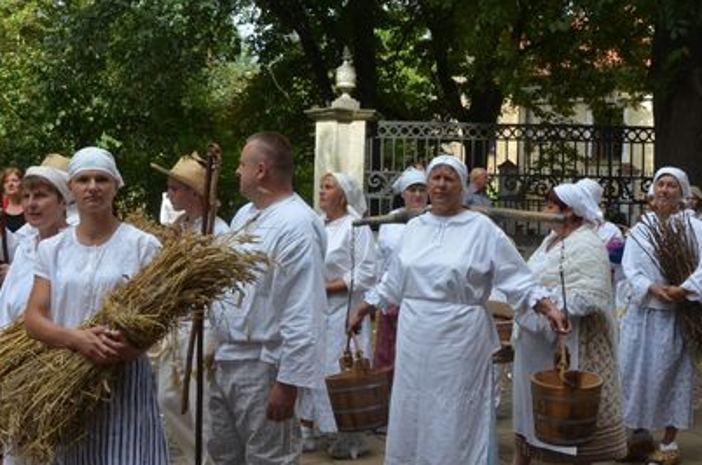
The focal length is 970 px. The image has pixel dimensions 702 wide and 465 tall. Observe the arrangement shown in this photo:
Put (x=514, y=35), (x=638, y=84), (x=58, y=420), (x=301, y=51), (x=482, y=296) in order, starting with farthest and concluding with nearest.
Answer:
1. (x=301, y=51)
2. (x=514, y=35)
3. (x=638, y=84)
4. (x=482, y=296)
5. (x=58, y=420)

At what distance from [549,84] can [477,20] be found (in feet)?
12.6

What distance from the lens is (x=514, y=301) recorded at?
5.40 m

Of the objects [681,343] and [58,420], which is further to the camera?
[681,343]

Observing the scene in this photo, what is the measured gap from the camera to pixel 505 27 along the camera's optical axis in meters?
14.3

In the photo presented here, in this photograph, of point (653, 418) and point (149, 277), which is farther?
point (653, 418)

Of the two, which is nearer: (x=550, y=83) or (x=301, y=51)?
(x=550, y=83)

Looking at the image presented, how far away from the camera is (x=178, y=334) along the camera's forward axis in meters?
5.05

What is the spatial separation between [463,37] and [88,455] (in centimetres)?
1201

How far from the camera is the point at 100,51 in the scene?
16755 millimetres

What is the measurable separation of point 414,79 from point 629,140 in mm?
9657

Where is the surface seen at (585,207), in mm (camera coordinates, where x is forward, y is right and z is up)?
(5753, 1396, 150)

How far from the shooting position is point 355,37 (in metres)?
18.6

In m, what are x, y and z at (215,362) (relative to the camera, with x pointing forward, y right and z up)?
(4.43, -0.62, -0.60)

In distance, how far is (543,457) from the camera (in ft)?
18.9

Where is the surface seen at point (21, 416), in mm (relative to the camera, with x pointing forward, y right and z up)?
(3554, -1211, -678)

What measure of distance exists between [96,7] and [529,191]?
818 centimetres

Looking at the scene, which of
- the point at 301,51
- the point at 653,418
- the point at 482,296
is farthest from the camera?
the point at 301,51

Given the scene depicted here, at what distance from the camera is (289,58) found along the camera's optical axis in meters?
20.0

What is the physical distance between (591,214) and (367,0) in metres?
13.1

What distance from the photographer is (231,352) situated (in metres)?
4.35

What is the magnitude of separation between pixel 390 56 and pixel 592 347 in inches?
631

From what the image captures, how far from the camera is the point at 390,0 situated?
18702 millimetres
